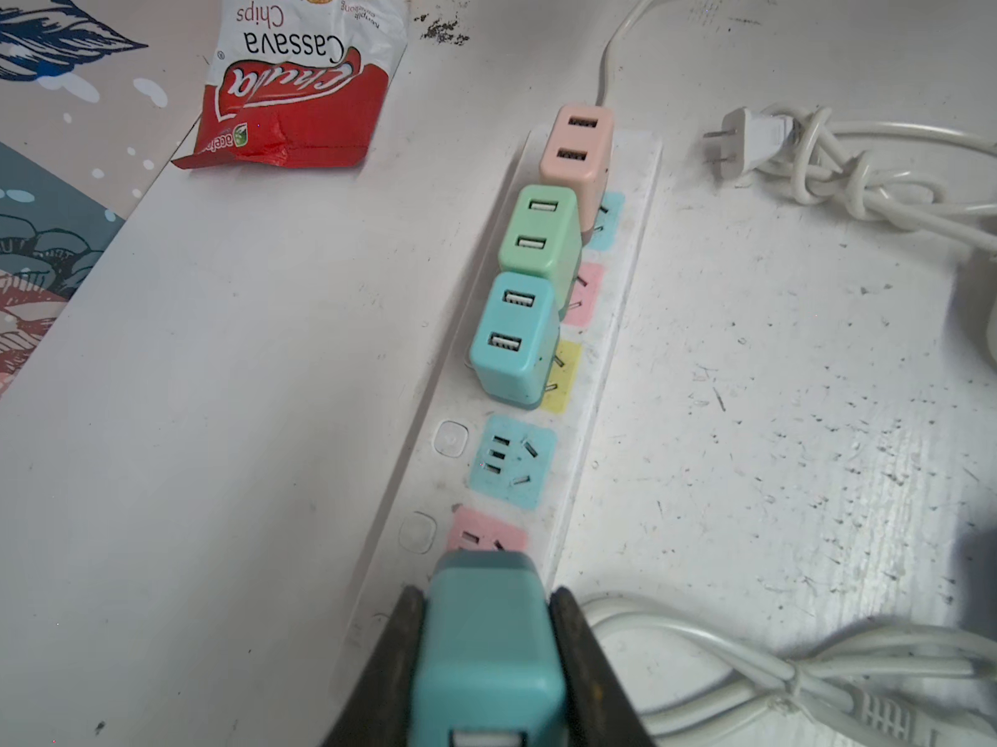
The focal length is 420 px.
Query: Can I get the width of the free blue socket @ (511, 463)? Roughly is fine.
Result: 3 cm
Query: Straight-line distance, the teal plug @ (488, 649) to the white power strip @ (622, 291)? Roughly is fine.
Result: 17 cm
Query: depth of the pink socket @ (488, 535)
Roughly is fine.
Result: 18 cm
Query: Guess how far the free blue socket @ (511, 463) is from the lens. Roughly is fine.
Result: 19 cm
